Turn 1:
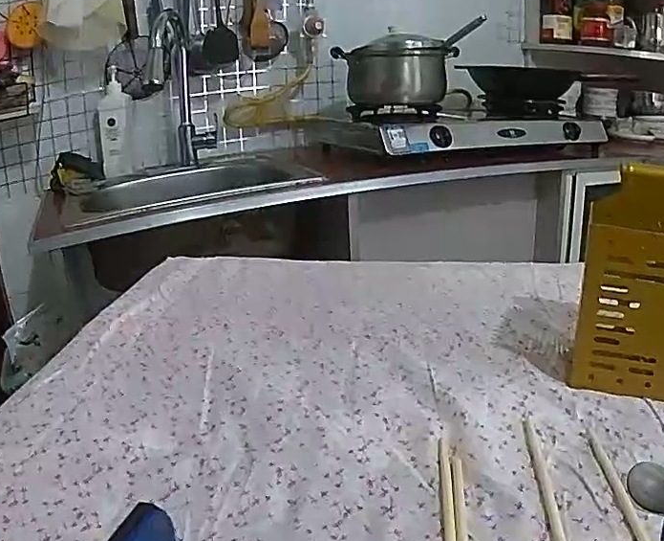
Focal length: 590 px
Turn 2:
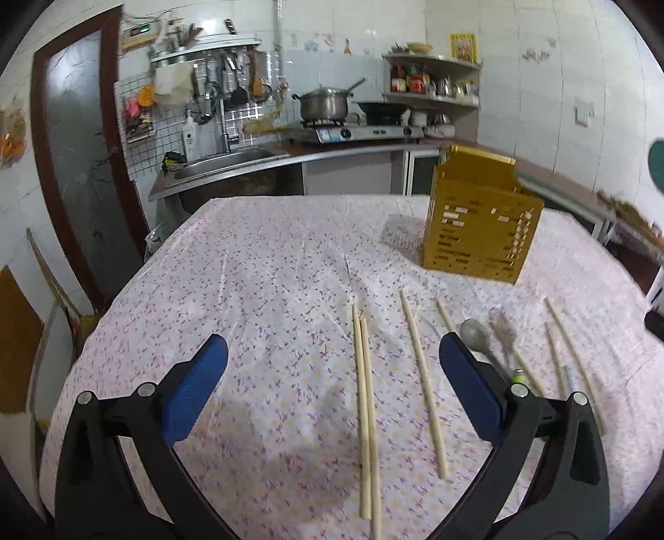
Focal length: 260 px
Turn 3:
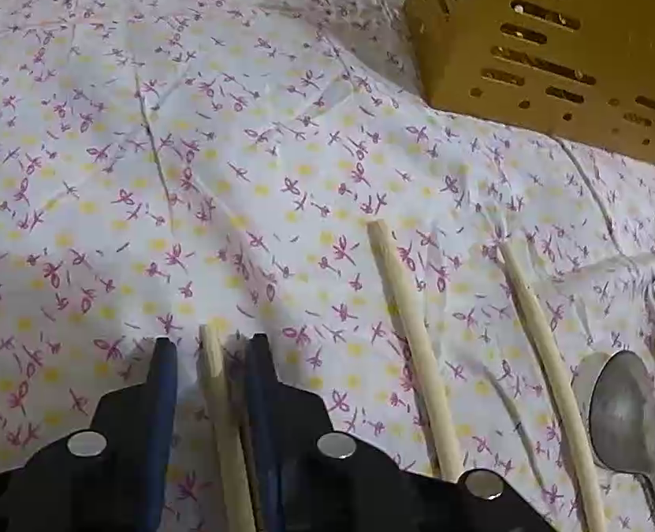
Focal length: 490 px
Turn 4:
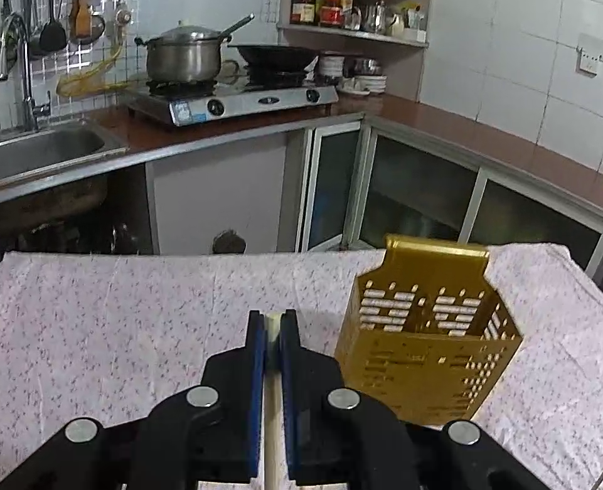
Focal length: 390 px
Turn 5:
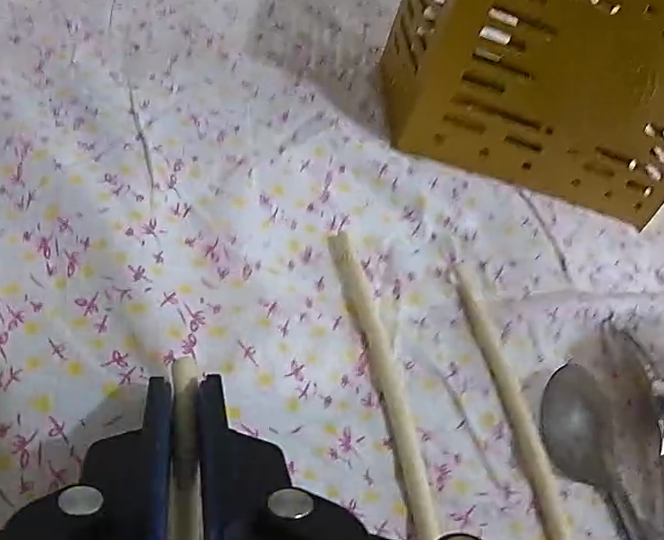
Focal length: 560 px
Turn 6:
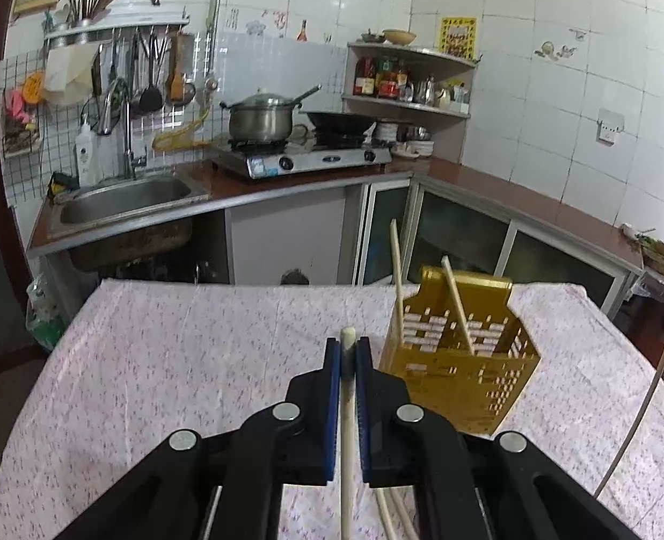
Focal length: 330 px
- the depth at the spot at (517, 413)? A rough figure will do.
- 0.4 m
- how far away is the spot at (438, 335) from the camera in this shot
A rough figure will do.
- 0.4 m
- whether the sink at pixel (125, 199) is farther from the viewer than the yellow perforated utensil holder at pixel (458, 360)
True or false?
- true
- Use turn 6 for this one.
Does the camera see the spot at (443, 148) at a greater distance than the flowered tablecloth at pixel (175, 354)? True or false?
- true
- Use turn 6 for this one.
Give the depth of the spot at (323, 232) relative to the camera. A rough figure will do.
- 1.4 m
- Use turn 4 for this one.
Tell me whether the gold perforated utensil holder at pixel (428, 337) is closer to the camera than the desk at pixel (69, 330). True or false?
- true
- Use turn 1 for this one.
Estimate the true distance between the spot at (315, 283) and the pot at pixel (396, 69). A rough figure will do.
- 0.9 m
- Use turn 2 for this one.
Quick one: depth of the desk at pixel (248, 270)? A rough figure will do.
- 0.3 m
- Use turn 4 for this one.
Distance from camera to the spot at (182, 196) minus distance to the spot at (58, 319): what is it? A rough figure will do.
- 0.7 m
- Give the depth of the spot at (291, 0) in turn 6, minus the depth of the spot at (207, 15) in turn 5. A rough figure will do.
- 1.0 m
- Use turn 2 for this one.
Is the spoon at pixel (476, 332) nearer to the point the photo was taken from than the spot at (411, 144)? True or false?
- true
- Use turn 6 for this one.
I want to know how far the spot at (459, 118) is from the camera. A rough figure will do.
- 1.7 m
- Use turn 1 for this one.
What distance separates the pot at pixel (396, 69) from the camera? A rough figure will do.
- 1.3 m
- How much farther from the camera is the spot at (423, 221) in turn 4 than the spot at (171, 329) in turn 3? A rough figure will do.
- 1.4 m
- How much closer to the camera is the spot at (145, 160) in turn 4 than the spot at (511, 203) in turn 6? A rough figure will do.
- 0.3 m
